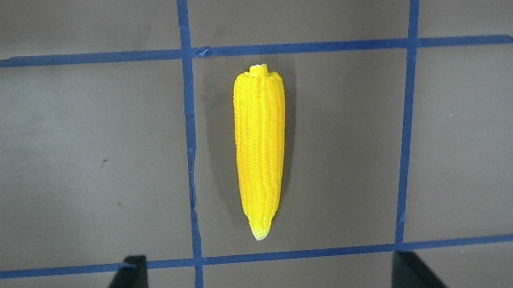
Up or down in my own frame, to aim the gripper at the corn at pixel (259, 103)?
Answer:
Shift up.
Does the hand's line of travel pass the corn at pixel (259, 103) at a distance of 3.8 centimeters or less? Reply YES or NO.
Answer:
NO
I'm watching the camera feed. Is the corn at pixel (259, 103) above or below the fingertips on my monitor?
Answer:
The corn at pixel (259, 103) appears above the fingertips in the image.
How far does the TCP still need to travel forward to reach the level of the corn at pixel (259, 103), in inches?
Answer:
Something like 8.9 inches.
